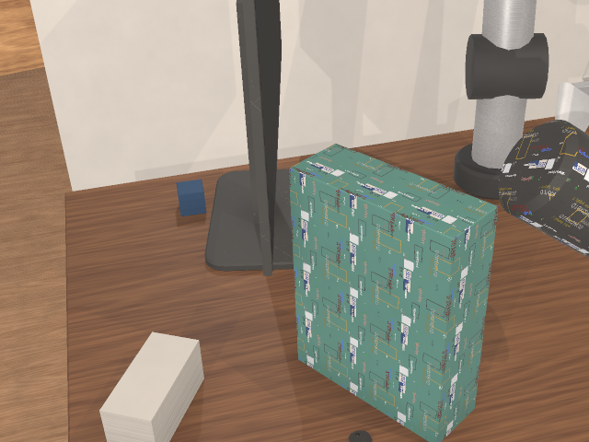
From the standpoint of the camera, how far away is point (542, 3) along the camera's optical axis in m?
1.348

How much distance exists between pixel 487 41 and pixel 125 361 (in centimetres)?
54.5

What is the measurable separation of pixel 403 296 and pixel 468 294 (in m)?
0.050

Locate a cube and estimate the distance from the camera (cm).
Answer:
[191, 197], 98.1 cm

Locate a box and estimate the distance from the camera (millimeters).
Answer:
(391, 285), 620 millimeters

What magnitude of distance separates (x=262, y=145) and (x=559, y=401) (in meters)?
0.353

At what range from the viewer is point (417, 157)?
110.1 centimetres

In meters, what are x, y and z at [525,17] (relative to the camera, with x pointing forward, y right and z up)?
(0.904, 0.265, 0.233)

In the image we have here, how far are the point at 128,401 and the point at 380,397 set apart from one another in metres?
0.218

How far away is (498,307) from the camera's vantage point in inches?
32.23

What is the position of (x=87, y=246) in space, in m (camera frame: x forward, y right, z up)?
(0.945, -0.248, -0.030)

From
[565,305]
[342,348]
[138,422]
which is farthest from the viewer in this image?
[565,305]

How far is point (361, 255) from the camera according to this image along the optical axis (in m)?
0.631

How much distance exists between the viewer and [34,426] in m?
1.599

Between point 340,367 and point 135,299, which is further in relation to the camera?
point 135,299

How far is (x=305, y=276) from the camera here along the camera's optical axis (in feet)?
2.288

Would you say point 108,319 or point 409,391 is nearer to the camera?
point 409,391

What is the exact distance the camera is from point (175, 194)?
1040mm

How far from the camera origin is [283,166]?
109.4 cm
